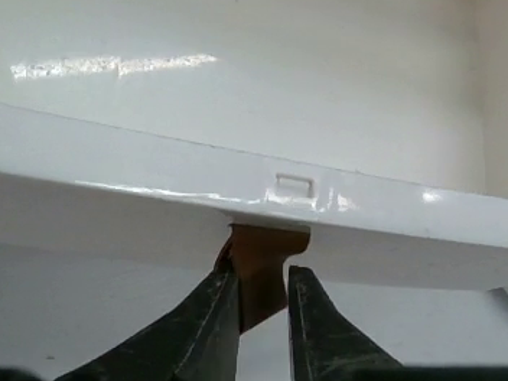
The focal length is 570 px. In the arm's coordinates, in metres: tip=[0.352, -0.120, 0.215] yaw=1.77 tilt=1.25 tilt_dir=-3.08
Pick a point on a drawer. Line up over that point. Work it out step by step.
Drawer: pixel (267, 188)
Where the gripper would land: (263, 278)
Gap right in the image ≈ -0.008 m
Gap up in the image ≈ 0.015 m
Image right, in the arm's axes = (cos(yaw), sin(yaw)) = (cos(1.77), sin(1.77)) = (-0.198, 0.980)
Image up, in the arm's axes = (-sin(yaw), cos(yaw)) = (-0.980, -0.198)
Move = gap right × image right + gap up × image up = -0.008 × (-0.198, 0.980) + 0.015 × (-0.980, -0.198) = (-0.013, -0.011) m
Goal = tip + move = (0.352, -0.120) + (-0.013, -0.011) = (0.339, -0.131) m
Length of the move = √((-0.013)² + (-0.011)²) = 0.017 m
Already lined up (within 0.02 m)? 0.017 < 0.02, so yes
